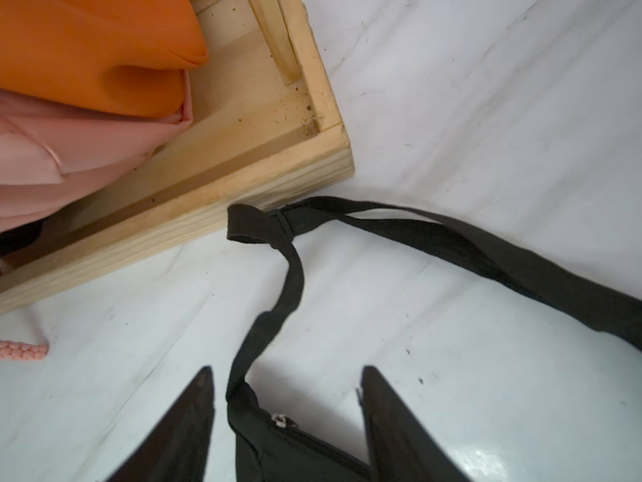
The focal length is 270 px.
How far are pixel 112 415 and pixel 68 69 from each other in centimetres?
26.0

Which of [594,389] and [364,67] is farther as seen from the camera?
[364,67]

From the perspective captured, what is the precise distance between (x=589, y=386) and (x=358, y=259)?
146 mm

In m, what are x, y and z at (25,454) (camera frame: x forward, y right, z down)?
(0.234, -0.287, 0.194)

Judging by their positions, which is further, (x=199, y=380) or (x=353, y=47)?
(x=353, y=47)

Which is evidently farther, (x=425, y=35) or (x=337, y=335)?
(x=425, y=35)

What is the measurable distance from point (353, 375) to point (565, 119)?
0.22m

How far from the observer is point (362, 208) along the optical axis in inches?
8.10

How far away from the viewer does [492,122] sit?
0.21 metres

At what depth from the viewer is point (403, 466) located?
0.07 m

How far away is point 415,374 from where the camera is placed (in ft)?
0.64

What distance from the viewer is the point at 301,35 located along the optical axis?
0.598 feet

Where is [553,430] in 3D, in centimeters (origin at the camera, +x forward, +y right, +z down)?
(18.1, 13.5, 10.3)

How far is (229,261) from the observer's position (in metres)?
0.23

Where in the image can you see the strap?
(295,279)

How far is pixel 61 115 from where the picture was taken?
0.12 metres

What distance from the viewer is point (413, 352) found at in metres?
0.20

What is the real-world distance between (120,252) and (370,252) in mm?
210
